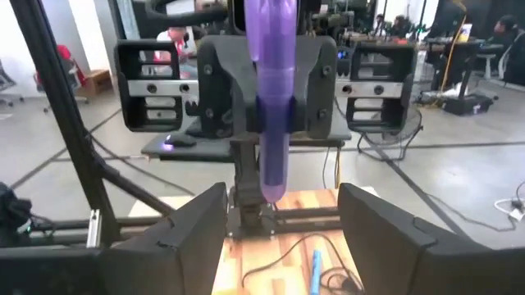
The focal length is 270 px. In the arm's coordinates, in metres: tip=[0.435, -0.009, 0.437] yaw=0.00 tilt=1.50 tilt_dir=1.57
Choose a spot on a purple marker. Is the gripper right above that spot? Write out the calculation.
Purple marker: pixel (277, 15)
Going straight down, the gripper lands at: (285, 195)
Gap right in the picture ~ -0.004 m
Gap up in the picture ~ -0.001 m
Picture right, in the arm's axes = (cos(yaw), sin(yaw)) = (cos(0.00), sin(0.00)) = (1.000, 0.000)
Picture up, in the arm's axes = (-sin(yaw), cos(yaw)) = (0.000, 1.000)
Move = gap right * picture right + gap up * picture up = -0.004 * (1.000, 0.000) + (-0.001) * (0.000, 1.000) = (-0.004, -0.001) m
Goal = tip + move = (0.435, -0.009) + (-0.004, -0.001) = (0.431, -0.010) m
Distance to move = sqrt((-0.004)**2 + (-0.001)**2) = 0.004 m
Lined up (within 0.02 m)? 0.004 < 0.02, so yes
